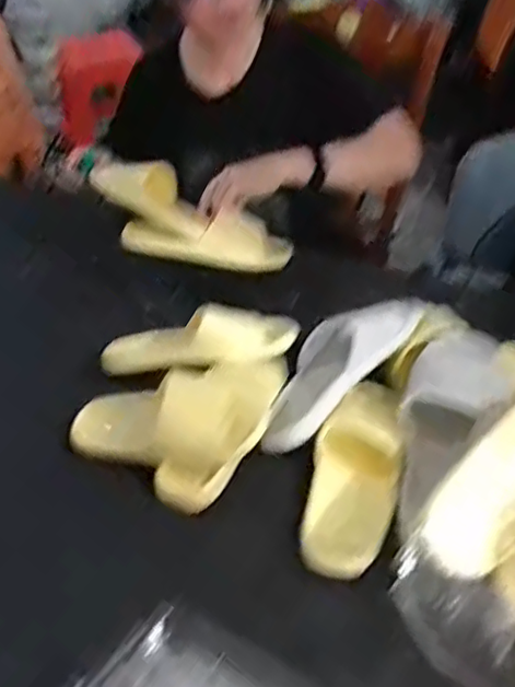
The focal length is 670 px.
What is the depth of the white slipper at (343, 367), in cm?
85.3
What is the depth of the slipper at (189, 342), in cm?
90.2
